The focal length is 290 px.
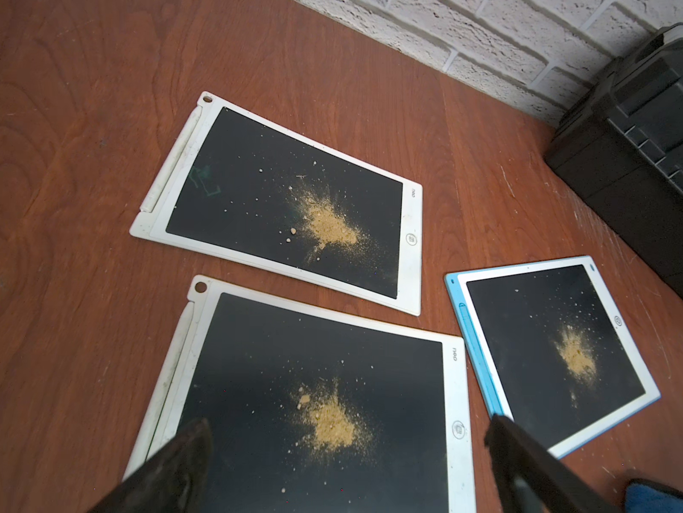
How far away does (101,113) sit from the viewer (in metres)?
0.251

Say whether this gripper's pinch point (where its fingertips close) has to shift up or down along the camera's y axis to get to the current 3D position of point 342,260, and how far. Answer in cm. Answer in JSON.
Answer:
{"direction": "up", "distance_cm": 4.9}

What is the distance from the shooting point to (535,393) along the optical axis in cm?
28.6

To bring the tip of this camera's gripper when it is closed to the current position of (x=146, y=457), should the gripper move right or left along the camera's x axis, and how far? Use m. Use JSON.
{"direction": "left", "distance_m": 0.121}

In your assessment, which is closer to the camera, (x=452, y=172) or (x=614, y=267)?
(x=452, y=172)

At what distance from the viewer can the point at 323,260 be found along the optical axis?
0.264 metres

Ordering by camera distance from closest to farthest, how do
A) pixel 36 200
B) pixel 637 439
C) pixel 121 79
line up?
pixel 36 200, pixel 121 79, pixel 637 439

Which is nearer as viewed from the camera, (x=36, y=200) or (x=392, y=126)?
(x=36, y=200)

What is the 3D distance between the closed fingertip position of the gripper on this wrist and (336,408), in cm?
13.7

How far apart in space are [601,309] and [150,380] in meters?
0.514

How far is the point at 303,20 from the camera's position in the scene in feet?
1.310

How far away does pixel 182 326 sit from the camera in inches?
8.14

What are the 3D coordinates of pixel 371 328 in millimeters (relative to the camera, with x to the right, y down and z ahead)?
(27, 61, 253)

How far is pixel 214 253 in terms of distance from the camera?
0.235 metres

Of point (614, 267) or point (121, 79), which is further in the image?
point (614, 267)

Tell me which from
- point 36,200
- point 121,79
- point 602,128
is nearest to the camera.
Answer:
point 36,200

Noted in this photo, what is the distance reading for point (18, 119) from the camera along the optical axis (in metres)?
0.228

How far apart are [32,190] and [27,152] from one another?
32mm

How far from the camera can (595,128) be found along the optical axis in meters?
0.408

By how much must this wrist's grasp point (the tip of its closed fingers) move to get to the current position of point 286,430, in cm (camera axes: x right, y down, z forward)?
(-4.2, 6.3, 10.9)

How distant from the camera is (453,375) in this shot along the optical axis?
0.863 feet

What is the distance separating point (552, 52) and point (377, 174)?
41.9cm

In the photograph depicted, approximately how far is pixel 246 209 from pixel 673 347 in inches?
24.35

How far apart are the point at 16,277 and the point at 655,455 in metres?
0.615

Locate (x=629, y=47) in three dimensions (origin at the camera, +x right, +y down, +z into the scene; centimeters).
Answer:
(47.6, -32.2, 46.5)

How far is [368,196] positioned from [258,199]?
115 mm

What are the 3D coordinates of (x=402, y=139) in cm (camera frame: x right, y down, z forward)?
(8.0, -14.1, 37.4)
